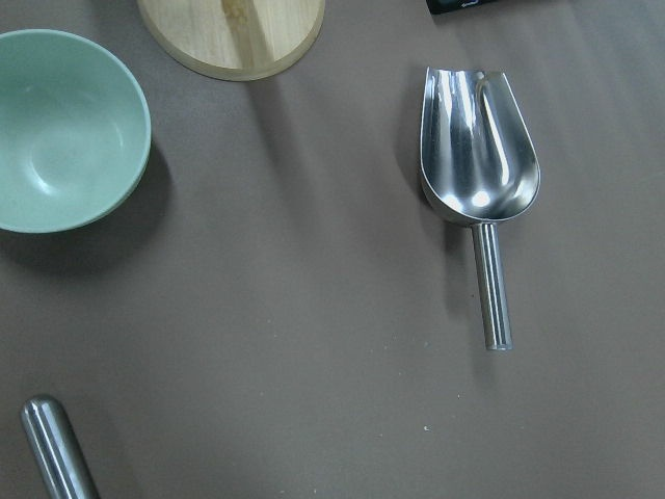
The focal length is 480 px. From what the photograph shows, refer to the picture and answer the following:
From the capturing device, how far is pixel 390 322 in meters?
0.385

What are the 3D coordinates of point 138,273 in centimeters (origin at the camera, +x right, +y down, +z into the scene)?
(-14.5, 1.9, 35.8)

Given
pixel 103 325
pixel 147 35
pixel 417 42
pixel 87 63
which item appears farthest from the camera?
pixel 417 42

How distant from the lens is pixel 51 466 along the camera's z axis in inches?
12.53

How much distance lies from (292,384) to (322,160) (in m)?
0.178

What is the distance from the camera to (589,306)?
415 mm

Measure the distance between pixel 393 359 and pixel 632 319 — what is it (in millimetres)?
220

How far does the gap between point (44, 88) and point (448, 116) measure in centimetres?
30.5

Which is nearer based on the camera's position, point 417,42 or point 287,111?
point 287,111

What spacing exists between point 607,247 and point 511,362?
137 millimetres

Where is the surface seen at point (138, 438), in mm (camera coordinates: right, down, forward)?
(-140, 137, 345)

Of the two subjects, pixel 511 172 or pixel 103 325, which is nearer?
pixel 103 325

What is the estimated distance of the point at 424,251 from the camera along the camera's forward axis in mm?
396

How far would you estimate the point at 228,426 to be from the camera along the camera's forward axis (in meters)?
0.356

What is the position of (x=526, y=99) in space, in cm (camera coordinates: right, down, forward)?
(17.2, -13.3, 42.8)

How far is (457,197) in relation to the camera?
1.244 feet

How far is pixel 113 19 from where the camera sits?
1.237 ft

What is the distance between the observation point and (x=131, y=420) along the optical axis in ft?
1.134

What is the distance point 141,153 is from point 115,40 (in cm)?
12.2

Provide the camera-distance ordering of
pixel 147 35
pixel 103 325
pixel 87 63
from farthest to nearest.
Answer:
pixel 147 35 → pixel 103 325 → pixel 87 63

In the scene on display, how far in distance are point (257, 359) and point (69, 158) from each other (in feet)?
0.666

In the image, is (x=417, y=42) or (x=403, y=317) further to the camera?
(x=417, y=42)

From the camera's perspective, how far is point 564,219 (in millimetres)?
421
